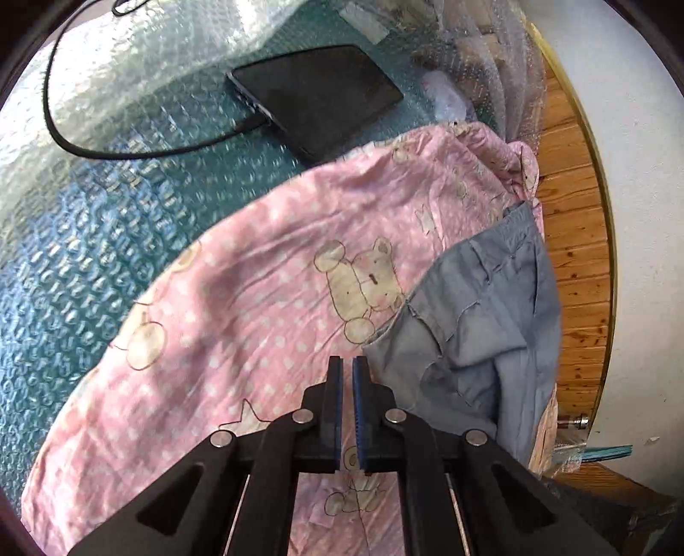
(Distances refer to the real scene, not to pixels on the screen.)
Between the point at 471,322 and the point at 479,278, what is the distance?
5.1cm

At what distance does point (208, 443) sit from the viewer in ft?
0.203

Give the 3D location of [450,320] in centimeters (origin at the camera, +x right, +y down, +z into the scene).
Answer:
(8.1, 2.0, 18.5)

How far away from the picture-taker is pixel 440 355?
0.567ft

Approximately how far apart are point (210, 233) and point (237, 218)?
0.014 m

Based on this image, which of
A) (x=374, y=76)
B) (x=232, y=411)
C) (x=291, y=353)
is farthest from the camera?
(x=374, y=76)

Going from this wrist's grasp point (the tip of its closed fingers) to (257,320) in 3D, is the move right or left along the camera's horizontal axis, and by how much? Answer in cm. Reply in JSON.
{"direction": "left", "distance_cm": 3.6}

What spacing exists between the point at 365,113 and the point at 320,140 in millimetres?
63

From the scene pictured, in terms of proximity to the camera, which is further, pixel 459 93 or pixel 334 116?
pixel 459 93

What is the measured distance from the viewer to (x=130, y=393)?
66 millimetres

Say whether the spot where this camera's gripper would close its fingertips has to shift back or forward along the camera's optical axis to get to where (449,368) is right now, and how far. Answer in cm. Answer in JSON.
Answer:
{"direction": "forward", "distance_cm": 5.0}

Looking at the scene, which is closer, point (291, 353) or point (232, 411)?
point (232, 411)

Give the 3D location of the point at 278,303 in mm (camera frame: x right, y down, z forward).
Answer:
(-29, 4, 115)

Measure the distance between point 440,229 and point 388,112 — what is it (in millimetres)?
124

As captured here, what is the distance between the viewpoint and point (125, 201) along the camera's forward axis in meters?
0.079

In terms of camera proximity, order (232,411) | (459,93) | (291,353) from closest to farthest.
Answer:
(232,411) < (291,353) < (459,93)

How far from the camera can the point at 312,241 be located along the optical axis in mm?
125

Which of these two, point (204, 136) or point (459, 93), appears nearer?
point (204, 136)

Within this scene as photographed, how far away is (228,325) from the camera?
0.320 feet

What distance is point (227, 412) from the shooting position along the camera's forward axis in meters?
0.093

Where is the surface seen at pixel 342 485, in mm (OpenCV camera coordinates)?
(0, 112, 124)

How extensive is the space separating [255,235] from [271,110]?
0.081 m

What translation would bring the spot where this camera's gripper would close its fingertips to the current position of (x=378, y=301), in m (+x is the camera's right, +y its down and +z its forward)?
(0.021, -0.030, 0.021)

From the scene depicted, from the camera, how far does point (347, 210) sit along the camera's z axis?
5.39 inches

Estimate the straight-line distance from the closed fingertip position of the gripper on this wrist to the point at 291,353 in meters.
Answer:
0.028

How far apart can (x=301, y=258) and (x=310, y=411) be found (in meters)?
0.070

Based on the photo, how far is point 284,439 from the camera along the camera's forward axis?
0.216ft
